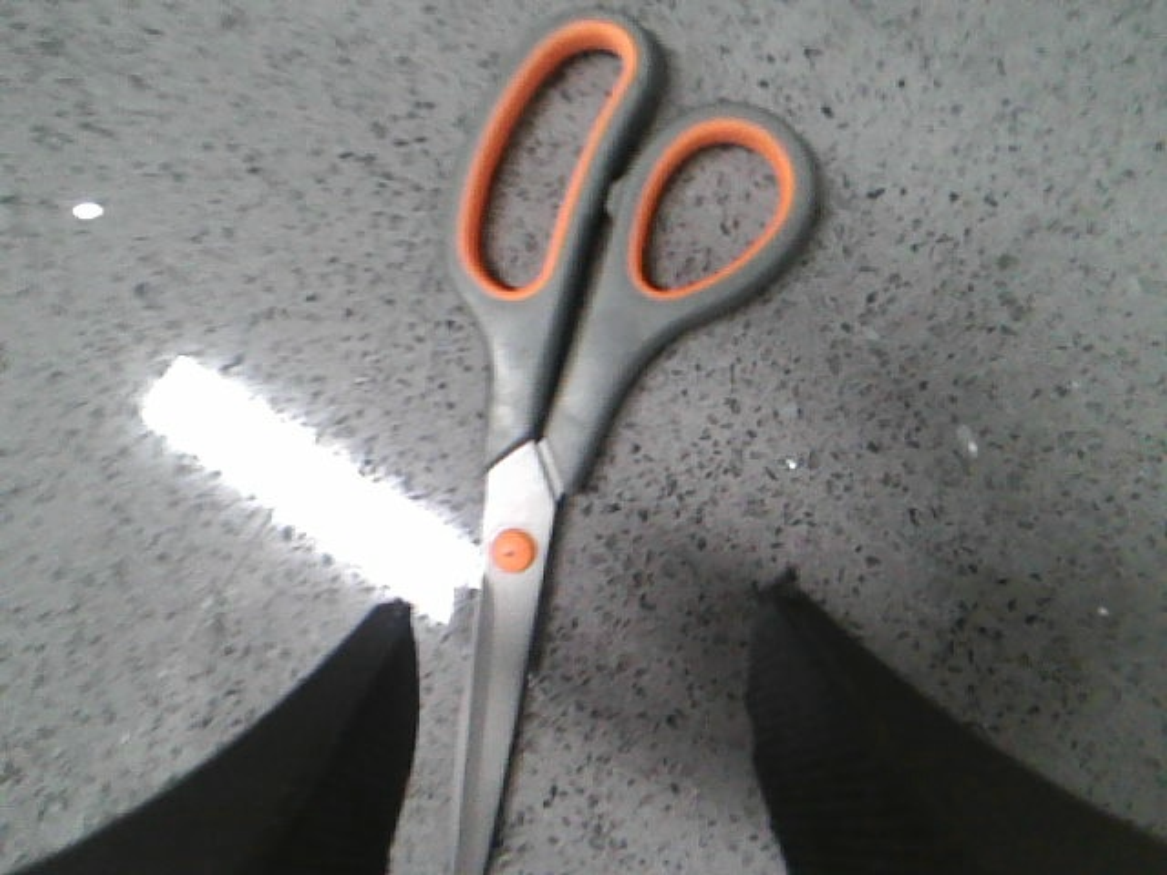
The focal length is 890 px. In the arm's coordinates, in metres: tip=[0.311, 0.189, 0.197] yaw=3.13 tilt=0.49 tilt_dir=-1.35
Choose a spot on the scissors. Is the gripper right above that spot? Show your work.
Scissors: pixel (569, 345)
Going straight down, the gripper lands at: (637, 602)
Offset right in the image ≈ -0.012 m
Offset up in the image ≈ 0.057 m
Image right, in the arm's axes = (cos(yaw), sin(yaw)) = (cos(3.13), sin(3.13)) = (-1.000, 0.012)
Image up, in the arm's axes = (-sin(yaw), cos(yaw)) = (-0.012, -1.000)
Move = offset right * image right + offset up * image up = -0.012 * (-1.000, 0.012) + 0.057 * (-0.012, -1.000) = (0.011, -0.057) m
Goal = tip + move = (0.311, 0.189) + (0.011, -0.057) = (0.322, 0.132) m
Length of the move = sqrt(0.011^2 + (-0.057)^2) = 0.058 m
Lined up (within 0.02 m)? 0.058 >= 0.02, so no
